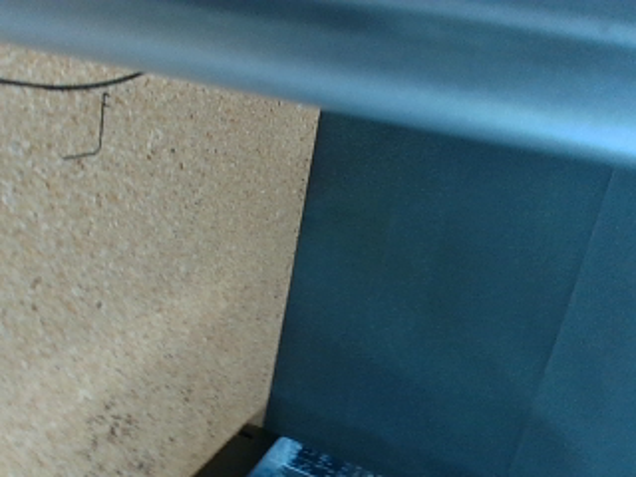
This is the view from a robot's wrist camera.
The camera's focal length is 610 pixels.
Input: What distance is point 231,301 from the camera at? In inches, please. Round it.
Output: 15 in
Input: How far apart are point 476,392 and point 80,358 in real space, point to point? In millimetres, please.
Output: 285 mm
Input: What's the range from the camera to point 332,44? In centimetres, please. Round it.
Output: 6 cm
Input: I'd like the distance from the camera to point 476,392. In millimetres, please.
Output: 437 mm
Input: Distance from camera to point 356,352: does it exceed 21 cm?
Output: yep
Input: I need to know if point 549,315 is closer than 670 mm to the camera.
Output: yep
